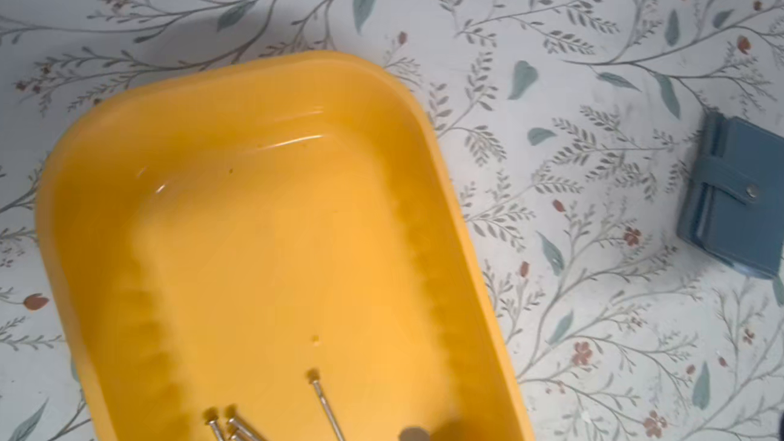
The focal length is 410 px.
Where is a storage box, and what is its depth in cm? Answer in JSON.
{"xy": [270, 257], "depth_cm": 23.1}
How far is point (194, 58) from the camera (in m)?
0.232
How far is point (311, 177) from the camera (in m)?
0.240
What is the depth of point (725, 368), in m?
0.311
